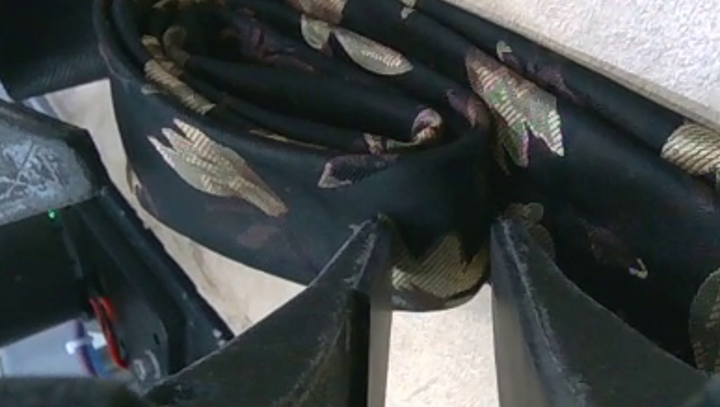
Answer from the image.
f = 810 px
The camera depth at the spot at pixel column 224, row 212 is 6.4 inches.
Between the spot at pixel column 356, row 294 and the spot at pixel column 566, row 210, the one lying at greater depth is the spot at pixel column 566, row 210.
The vector from the spot at pixel column 116, row 184 to the spot at pixel column 110, row 118 has a length of 1.5 inches.
The spot at pixel column 564, row 149 is at a depth of 5.2 inches.
The spot at pixel column 110, row 118 appears at a camera distance of 13.9 inches.
Comparing how far the spot at pixel column 659, row 394 and the spot at pixel column 116, row 184 are from the camera, the nearer is the spot at pixel column 659, row 394.
The vector from the spot at pixel column 356, row 294 to the spot at pixel column 224, row 212 has a length of 2.5 inches.
As the crow flies, the spot at pixel column 564, row 149 to the spot at pixel column 566, row 210 is 0.4 inches.
